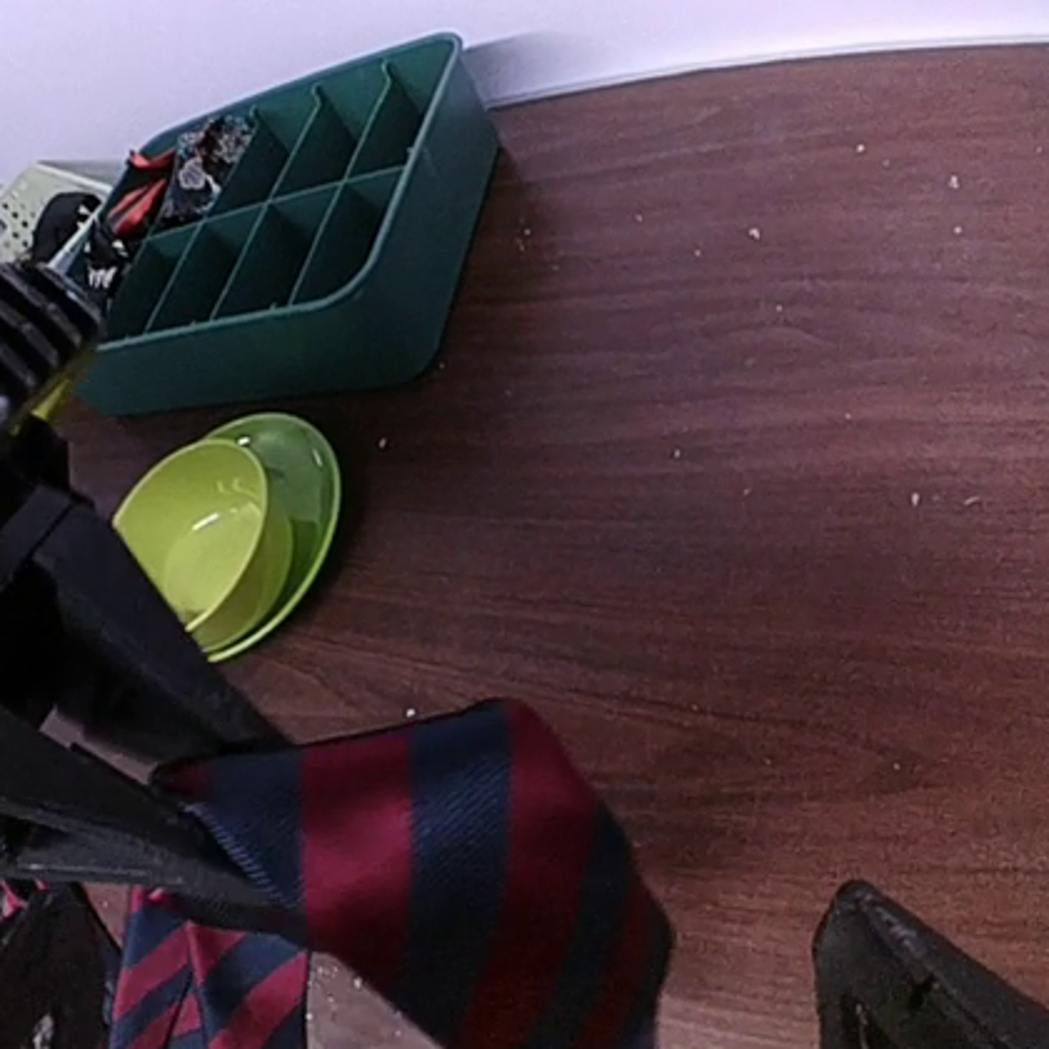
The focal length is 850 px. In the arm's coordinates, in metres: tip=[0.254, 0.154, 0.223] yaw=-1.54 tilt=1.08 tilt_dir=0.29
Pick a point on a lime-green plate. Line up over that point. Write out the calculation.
Lime-green plate: pixel (295, 458)
Where the gripper would land: (727, 970)
Error right in the picture ~ -0.184 m
Error up in the picture ~ 0.269 m
Picture right, in the arm's axes = (cos(yaw), sin(yaw)) = (cos(-1.54), sin(-1.54)) = (0.031, -1.000)
Picture up, in the arm's axes = (-sin(yaw), cos(yaw)) = (1.000, 0.031)
Move = error right * picture right + error up * picture up = -0.184 * (0.031, -1.000) + 0.269 * (1.000, 0.031) = (0.263, 0.192) m
New position = tip + move = (0.254, 0.154) + (0.263, 0.192) = (0.517, 0.346) m
Distance to move = sqrt(0.263**2 + 0.192**2) = 0.326 m
Lined up to begin with (within 0.02 m)? 0.326 >= 0.02, so no
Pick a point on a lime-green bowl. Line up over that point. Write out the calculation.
Lime-green bowl: pixel (203, 525)
Where the gripper would land: (727, 970)
Error right in the picture ~ -0.239 m
Error up in the picture ~ 0.238 m
Picture right, in the arm's axes = (cos(yaw), sin(yaw)) = (cos(-1.54), sin(-1.54)) = (0.031, -1.000)
Picture up, in the arm's axes = (-sin(yaw), cos(yaw)) = (1.000, 0.031)
Move = error right * picture right + error up * picture up = -0.239 * (0.031, -1.000) + 0.238 * (1.000, 0.031) = (0.231, 0.246) m
New position = tip + move = (0.254, 0.154) + (0.231, 0.246) = (0.485, 0.400) m
Distance to move = sqrt(0.231**2 + 0.246**2) = 0.337 m
Lined up to begin with (within 0.02 m)? 0.337 >= 0.02, so no
